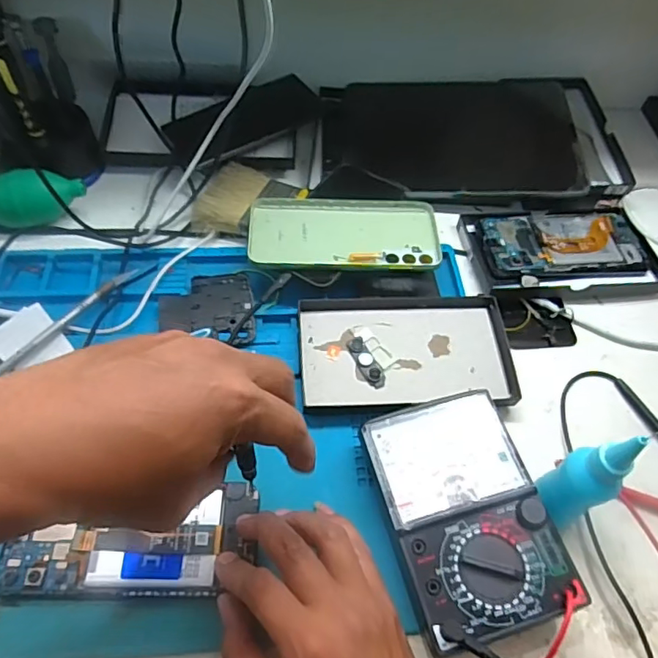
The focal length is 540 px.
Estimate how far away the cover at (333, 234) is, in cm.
48.5
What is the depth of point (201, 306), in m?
0.46
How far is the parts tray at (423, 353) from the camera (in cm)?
45.1
